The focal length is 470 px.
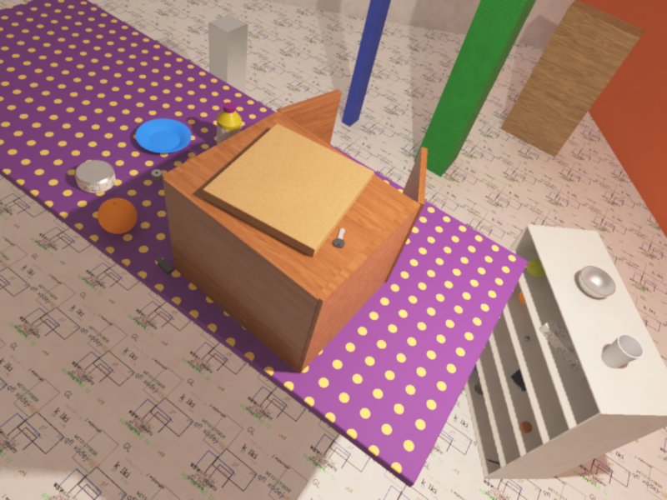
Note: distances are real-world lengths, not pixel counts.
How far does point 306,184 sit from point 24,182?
0.725 meters

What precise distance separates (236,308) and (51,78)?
95.6cm

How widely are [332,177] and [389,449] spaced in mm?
518

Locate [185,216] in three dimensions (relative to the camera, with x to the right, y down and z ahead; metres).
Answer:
(-0.269, -0.061, 0.854)

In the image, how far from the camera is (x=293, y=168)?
0.870 meters

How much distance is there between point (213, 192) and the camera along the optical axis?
0.798 meters

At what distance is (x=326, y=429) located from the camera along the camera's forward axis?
1822 millimetres

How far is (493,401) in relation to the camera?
6.104 ft

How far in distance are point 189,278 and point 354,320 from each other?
14.55 inches

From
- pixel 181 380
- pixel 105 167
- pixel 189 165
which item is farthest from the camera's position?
pixel 181 380

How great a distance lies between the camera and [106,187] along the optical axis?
112.3cm

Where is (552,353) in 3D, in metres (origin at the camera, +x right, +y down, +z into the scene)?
(0.708, 0.336, 1.523)

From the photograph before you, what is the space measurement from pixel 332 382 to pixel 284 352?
0.379 ft

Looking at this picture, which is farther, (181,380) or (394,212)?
(181,380)

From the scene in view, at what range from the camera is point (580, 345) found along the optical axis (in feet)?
4.536

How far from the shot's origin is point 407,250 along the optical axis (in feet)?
3.919

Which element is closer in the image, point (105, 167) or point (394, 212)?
point (394, 212)

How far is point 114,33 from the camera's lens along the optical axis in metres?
1.547

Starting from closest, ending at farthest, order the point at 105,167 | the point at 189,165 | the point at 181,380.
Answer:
the point at 189,165 → the point at 105,167 → the point at 181,380

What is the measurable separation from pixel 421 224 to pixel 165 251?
65.0 cm

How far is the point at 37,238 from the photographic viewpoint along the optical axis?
210.9 centimetres

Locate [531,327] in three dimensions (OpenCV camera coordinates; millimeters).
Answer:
(739, 288, 1757)

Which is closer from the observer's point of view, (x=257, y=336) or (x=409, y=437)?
(x=409, y=437)
